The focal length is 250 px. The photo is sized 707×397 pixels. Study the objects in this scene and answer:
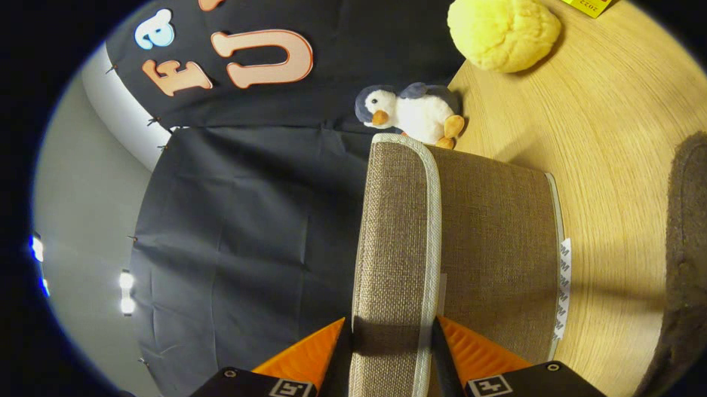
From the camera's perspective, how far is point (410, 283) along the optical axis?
12.8 cm

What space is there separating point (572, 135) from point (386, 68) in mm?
609

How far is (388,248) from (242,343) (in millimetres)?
1052

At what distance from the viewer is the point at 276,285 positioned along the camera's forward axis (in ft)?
2.884

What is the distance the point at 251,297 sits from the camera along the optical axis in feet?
2.841

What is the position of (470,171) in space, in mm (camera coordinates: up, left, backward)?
(27, -93, -182)

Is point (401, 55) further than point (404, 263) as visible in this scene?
Yes

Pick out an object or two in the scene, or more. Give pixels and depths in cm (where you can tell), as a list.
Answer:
- small penguin plush (410, 113): 44.7 cm
- wooden table (611, 126)
- brown woven storage box (497, 247): 16.2 cm
- dark brown fuzzy shoe (705, 239)

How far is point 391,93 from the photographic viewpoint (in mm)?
445

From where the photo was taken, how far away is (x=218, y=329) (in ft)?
2.681

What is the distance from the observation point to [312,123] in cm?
100.4

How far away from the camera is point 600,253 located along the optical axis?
0.405 feet

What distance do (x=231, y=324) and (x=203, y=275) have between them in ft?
0.900

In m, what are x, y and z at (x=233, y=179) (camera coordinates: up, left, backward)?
(0.110, 0.564, -1.064)

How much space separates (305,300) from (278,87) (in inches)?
35.69

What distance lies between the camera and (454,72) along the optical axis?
581 mm

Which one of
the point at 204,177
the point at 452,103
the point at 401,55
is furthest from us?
the point at 204,177

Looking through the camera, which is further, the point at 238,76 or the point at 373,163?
the point at 238,76
